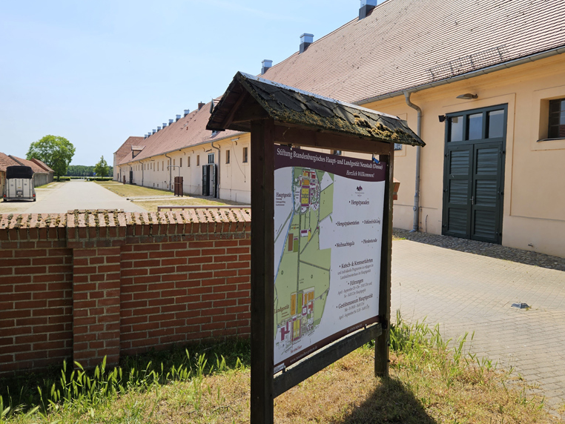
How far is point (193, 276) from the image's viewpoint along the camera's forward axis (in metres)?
4.49

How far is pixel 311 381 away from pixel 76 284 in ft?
7.08

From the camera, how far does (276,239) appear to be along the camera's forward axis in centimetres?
256

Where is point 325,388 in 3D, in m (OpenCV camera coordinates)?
(0.35, 1.44, 3.71)

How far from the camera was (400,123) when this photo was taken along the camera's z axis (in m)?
3.83

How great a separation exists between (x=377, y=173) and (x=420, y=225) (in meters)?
11.1

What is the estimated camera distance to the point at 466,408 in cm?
337

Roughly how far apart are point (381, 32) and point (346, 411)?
1922 centimetres

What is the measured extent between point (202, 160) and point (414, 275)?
30.8 meters

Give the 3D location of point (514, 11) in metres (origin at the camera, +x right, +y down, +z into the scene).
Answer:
(6.25, -5.39, 12.12)

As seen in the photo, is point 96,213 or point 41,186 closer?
point 96,213

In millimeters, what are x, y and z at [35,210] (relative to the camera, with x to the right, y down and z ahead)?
(-11642, -55, 21681)

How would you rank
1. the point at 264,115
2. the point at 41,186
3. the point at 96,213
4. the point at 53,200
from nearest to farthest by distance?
1. the point at 264,115
2. the point at 96,213
3. the point at 53,200
4. the point at 41,186

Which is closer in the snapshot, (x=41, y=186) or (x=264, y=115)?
(x=264, y=115)

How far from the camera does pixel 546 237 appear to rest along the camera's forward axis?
10.1m

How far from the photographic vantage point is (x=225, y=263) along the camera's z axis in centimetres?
463

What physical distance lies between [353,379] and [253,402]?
1.56m

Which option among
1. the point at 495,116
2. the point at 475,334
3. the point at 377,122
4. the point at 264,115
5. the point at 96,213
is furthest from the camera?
the point at 495,116

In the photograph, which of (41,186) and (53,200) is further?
(41,186)

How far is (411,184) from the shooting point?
1432 cm

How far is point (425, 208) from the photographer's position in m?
13.8

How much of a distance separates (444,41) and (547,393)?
1305cm

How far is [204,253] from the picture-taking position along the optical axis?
4.51 m
